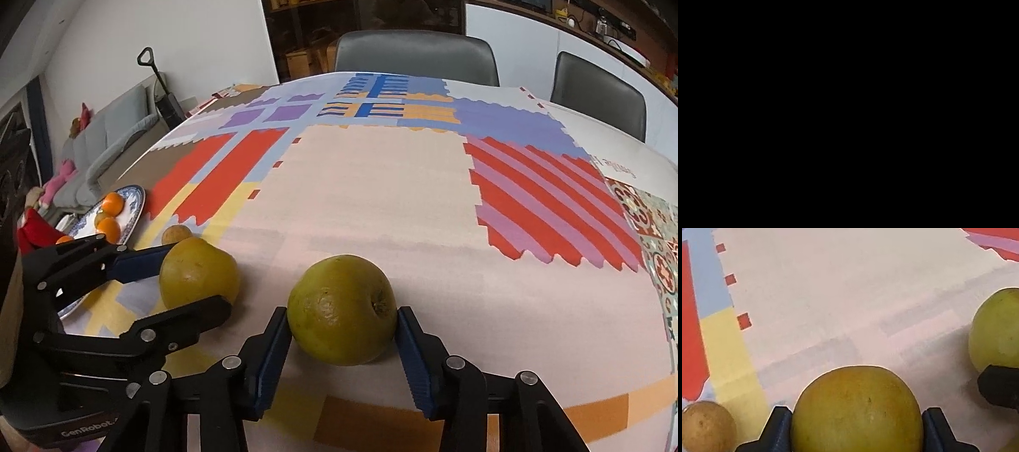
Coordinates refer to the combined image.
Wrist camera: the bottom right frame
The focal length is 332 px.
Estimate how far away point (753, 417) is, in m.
0.150
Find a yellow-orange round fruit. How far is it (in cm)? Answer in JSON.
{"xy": [857, 433], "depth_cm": 9.8}
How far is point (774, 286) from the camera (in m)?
0.218
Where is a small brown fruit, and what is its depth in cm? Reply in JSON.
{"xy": [706, 430], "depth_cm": 12.4}
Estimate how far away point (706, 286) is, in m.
0.221
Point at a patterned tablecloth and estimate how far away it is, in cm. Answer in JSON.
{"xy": [860, 257], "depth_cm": 23.8}
